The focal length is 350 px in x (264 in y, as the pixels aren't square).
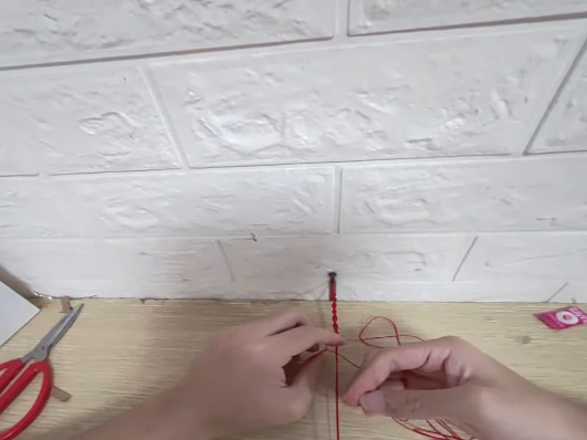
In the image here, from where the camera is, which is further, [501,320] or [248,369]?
[501,320]

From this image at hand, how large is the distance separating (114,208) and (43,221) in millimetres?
72

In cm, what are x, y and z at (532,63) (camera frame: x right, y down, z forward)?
(10.9, -9.2, 18.4)

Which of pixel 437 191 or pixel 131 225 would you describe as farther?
pixel 131 225

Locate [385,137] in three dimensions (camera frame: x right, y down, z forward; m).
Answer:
(0.051, -0.059, 0.211)

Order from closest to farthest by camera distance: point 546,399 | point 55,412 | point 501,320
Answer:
point 546,399, point 55,412, point 501,320

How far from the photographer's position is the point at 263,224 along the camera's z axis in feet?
0.878

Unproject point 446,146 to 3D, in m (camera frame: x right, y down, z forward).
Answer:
(0.087, -0.054, 0.216)

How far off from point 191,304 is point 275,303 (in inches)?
3.53

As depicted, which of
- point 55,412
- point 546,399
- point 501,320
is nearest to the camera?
point 546,399

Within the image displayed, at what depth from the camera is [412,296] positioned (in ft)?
1.082

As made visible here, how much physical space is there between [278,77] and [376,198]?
0.111 m

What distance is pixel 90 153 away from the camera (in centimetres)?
22.5

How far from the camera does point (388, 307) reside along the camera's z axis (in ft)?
1.086

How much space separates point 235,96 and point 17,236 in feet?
0.835

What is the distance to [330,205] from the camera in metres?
0.252

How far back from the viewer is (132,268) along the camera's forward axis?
0.322 meters

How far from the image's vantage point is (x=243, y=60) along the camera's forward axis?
0.609 feet

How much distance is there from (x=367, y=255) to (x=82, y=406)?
290 mm

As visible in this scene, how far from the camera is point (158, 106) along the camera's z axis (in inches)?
7.96

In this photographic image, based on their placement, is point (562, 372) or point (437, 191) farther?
point (562, 372)

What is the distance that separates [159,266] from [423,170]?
243 millimetres

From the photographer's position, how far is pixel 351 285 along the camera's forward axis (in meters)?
0.322
